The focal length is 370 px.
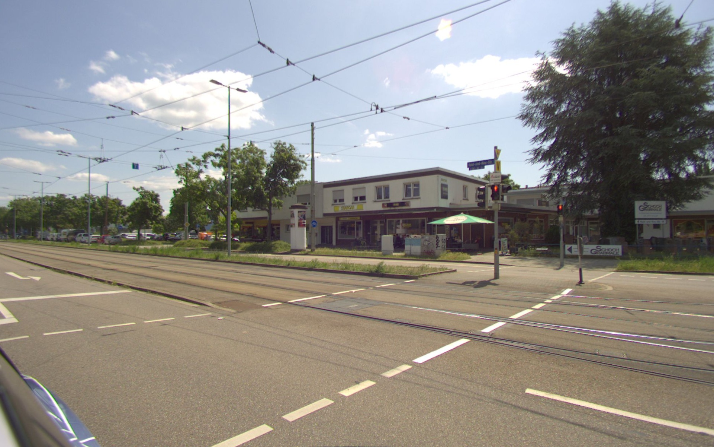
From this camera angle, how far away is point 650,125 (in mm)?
26821

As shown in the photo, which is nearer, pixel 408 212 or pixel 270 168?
pixel 408 212

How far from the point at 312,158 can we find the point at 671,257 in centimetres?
2486

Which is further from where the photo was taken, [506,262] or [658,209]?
[658,209]

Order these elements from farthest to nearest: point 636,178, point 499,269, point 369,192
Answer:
point 369,192 → point 636,178 → point 499,269

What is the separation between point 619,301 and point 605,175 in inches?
1013

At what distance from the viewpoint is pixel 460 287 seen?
1093 centimetres

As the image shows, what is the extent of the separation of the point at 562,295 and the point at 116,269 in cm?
1792

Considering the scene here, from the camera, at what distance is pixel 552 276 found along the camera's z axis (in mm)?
13557

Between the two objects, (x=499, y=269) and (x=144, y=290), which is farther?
(x=499, y=269)

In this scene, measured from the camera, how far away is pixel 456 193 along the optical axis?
33.7 metres

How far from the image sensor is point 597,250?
2183cm

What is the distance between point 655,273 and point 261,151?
1236 inches

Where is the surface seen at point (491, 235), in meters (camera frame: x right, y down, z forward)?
(12.07, 1.12, 32.09)

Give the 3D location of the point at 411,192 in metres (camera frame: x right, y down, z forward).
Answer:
(6.61, -3.14, 40.98)

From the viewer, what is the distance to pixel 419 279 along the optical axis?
1248 centimetres

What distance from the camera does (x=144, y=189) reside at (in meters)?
62.2

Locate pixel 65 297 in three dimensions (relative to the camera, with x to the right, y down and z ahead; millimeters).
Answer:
(-7029, 1783, 9122)

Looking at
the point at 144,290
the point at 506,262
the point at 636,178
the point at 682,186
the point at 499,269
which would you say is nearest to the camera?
the point at 144,290

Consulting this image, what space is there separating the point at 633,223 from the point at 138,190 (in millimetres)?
66253

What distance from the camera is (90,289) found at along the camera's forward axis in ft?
35.4

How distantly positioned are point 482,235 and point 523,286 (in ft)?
72.0

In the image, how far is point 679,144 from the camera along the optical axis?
78.7 feet
